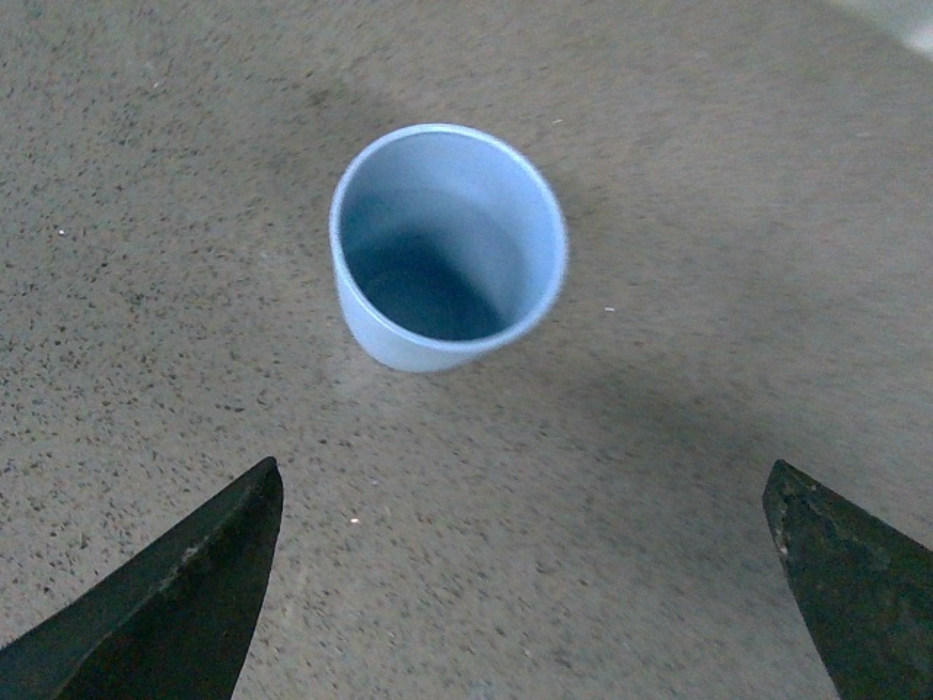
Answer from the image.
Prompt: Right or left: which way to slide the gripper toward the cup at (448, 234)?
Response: left

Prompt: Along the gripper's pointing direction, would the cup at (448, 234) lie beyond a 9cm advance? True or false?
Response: True.

